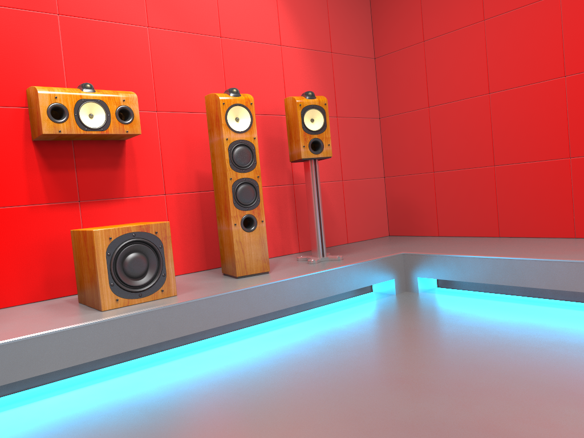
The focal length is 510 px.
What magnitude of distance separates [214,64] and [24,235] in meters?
1.56

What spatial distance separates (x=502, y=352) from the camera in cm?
197

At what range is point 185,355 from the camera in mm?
2302

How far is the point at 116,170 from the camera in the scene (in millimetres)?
2877

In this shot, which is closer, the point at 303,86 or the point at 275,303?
the point at 275,303

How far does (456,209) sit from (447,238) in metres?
0.23

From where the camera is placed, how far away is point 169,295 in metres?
2.41

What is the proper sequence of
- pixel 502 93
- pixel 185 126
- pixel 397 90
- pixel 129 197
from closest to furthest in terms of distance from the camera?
pixel 129 197, pixel 185 126, pixel 502 93, pixel 397 90

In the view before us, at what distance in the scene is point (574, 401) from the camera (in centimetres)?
150

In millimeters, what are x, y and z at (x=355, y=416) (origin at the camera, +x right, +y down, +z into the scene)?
(193, 599, 1534)

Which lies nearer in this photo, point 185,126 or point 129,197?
point 129,197

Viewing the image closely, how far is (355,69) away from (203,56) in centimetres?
140

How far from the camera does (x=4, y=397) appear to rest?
6.46ft

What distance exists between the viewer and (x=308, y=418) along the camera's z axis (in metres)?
1.55

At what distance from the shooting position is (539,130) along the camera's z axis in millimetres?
3254

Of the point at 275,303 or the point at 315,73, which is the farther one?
the point at 315,73

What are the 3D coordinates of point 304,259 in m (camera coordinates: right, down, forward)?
(0.08, 0.26, 3.26)

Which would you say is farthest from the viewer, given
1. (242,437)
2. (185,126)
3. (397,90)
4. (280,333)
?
(397,90)

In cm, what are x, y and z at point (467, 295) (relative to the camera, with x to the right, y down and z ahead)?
(104, 45, 298)

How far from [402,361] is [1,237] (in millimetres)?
2004

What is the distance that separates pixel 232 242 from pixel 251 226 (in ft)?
0.48

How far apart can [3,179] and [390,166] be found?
2.85 m

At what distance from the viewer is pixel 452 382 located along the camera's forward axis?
1.73 metres
